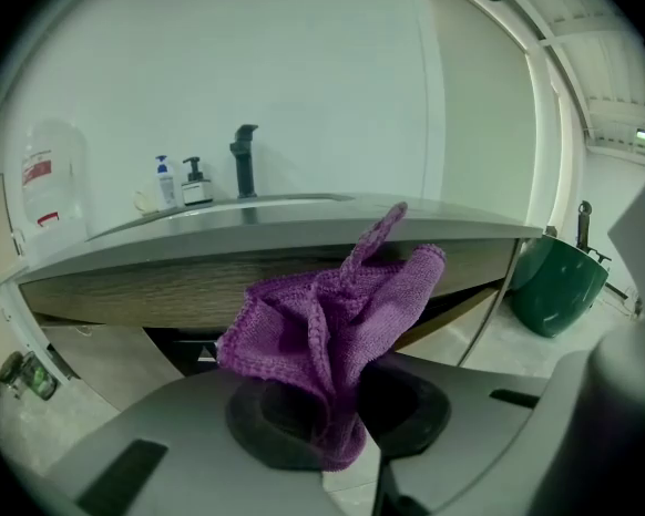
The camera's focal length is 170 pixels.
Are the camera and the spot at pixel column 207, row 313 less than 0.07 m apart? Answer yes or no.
no
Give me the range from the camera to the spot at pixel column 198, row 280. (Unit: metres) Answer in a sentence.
The picture puts the spot at pixel column 198, row 280 at a depth of 0.085 m.
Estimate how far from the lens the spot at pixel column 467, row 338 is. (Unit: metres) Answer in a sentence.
In camera coordinates, the spot at pixel column 467, row 338 has a depth of 0.178 m.
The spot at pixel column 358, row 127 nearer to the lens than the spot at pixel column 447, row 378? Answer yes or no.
no
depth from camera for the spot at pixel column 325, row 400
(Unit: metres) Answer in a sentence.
The camera is separated from the spot at pixel column 325, row 400 by 0.071 m.
